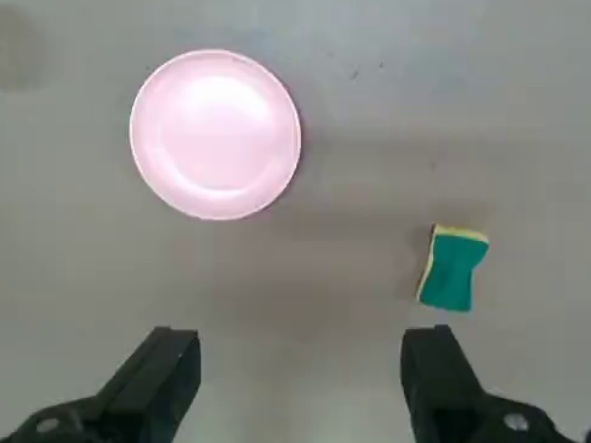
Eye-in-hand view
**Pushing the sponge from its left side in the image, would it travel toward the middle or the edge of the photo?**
the edge

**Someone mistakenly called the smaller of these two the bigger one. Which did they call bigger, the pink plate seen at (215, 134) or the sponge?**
the sponge

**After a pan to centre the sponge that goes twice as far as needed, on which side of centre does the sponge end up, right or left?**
left

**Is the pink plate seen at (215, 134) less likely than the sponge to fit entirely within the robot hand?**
yes

